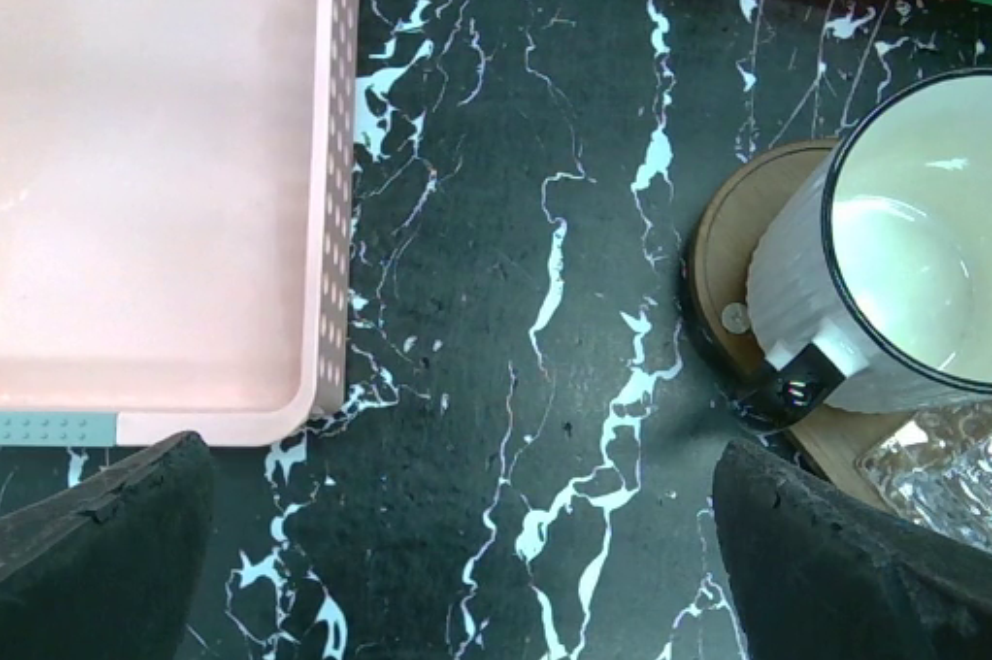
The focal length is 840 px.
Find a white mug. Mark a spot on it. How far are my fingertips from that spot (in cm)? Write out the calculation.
Where the fingertips would meet: at (460, 457), depth: about 14.9 cm
White mug: at (959, 270), depth: about 29.9 cm
Forward = object depth - fingertip depth = 29.9 - 14.9 = 15.0 cm
Right of the fingertips: about 17.7 cm
Down from the fingertips: about -4.9 cm
Straight-line distance = sqrt(forward^2 + right^2 + down^2) = sqrt(15.0^2 + 17.7^2 + (-4.9)^2) = 23.7 cm
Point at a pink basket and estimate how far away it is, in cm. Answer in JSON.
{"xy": [39, 218], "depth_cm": 36.6}
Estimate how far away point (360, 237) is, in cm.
35.6
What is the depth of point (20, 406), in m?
0.36
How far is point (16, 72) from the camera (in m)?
0.38
